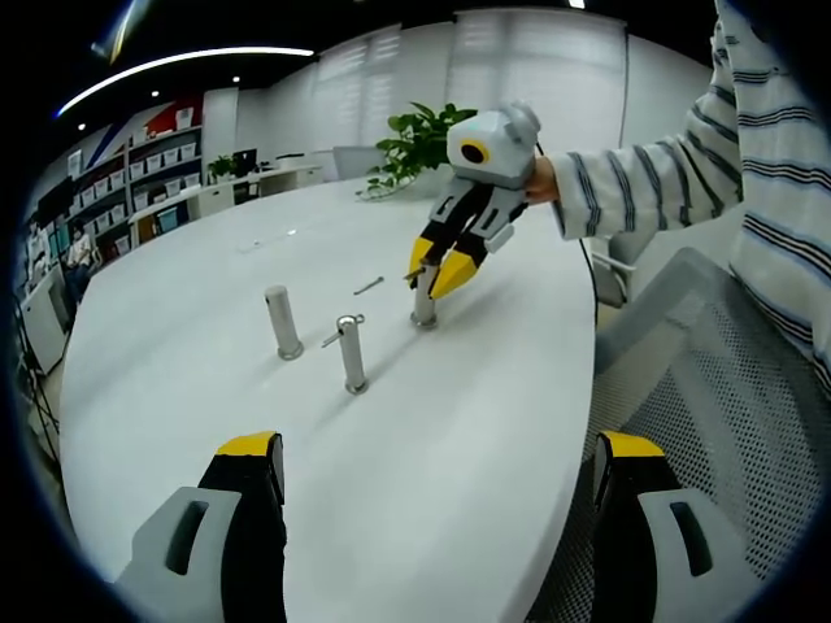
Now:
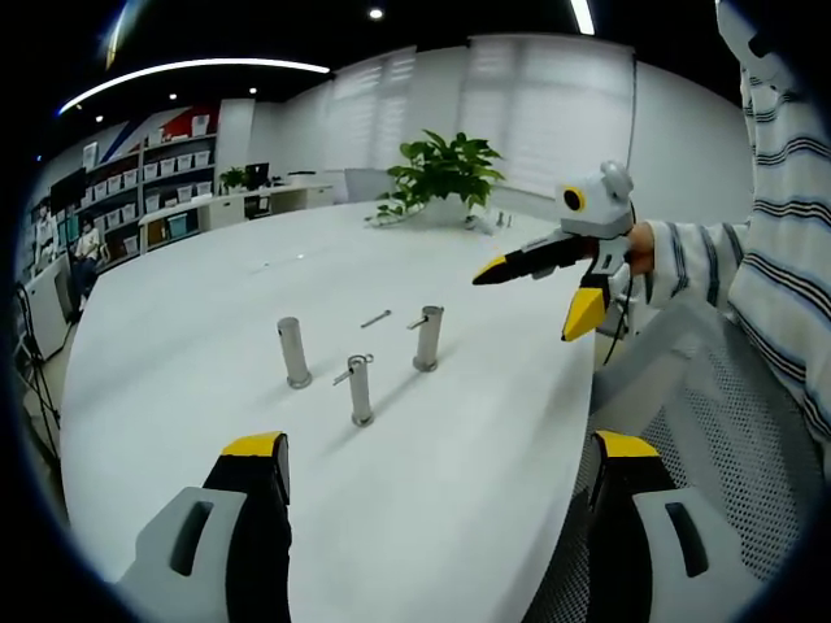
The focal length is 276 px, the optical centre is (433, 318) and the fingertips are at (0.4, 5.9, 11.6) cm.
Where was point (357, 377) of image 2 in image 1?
[348, 339]
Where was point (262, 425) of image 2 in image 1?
[254, 400]
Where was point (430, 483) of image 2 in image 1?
[431, 450]
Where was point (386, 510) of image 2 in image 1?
[385, 482]
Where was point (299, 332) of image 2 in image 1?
[288, 301]
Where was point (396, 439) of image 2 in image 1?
[393, 405]
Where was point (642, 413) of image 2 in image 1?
[649, 375]
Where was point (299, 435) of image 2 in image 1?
[292, 409]
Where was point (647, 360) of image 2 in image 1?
[650, 320]
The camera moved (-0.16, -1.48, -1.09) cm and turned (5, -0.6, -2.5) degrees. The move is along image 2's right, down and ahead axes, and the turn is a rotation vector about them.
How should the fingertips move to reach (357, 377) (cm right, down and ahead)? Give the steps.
Match in image 1: (348, 339)
Lens distortion: too large to triangulate
Depth ≈ 18.4 cm
Right of the camera ≈ -5.3 cm
Down from the camera ≈ 4.1 cm
Offset = (right, down, depth) - fingertips = (-5.3, 4.1, 18.4) - (0.4, 5.9, 11.6) = (-5.7, -1.8, 6.8) cm
Between the fingers? no
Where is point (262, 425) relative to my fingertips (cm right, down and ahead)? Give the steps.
Match in image 1: (254, 400)
Lens distortion: noticeable, but triangulation still works here
Corrected for the turn = (254, 400) rotated by (-5, 0.6, 2.5) degrees = (249, 418)
Shift in x = 249 - 262 = -13 px
Pixels from centre = 249 - 433 = -184 px
Depth = (focal length · move right - pixels from centre · move ahead) / shift = (276 · (-0.16) - (-184) · (-1.09)) / (-13) = (-44.16 - 200.56) / (-13) = -244.72 / (-13) = 18.8 cm
Right of the camera ≈ -14.5 cm
Down from the camera ≈ 9.1 cm
Offset = (right, down, depth) - fingertips = (-14.5, 9.1, 18.8) - (0.4, 5.9, 11.6) = (-14.9, 3.2, 7.2) cm
Between the fingers? no
